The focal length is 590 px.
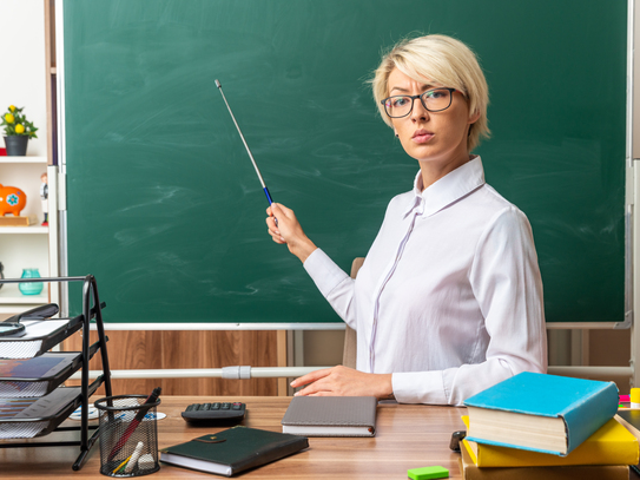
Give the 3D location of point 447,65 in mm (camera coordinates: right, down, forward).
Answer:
(286, -392, 1321)

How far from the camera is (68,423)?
1.09m

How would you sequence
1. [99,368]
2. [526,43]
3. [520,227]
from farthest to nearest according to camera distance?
[99,368], [526,43], [520,227]

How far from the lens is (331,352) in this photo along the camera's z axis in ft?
8.83

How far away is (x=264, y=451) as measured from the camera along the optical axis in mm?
872

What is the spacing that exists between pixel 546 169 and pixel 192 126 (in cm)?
124

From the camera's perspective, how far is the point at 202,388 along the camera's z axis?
250 cm

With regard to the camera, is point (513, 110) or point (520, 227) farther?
point (513, 110)

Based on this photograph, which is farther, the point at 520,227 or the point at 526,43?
the point at 526,43

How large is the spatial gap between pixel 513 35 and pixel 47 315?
5.55 ft

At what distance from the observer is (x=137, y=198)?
2.11 m

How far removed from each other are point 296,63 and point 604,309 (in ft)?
4.51

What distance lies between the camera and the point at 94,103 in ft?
6.85

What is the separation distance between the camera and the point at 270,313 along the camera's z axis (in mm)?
2119

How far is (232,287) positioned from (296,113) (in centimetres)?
65

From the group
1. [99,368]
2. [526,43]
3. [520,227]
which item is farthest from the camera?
[99,368]

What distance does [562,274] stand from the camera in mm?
2052

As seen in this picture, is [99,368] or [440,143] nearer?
[440,143]

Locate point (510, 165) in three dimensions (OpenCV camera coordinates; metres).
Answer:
(0.67, -0.26, 2.04)

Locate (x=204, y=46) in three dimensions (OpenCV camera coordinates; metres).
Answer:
(-0.40, -0.67, 2.07)

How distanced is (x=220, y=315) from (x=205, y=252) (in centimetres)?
23

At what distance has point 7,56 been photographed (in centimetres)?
349

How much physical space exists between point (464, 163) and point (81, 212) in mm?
1382
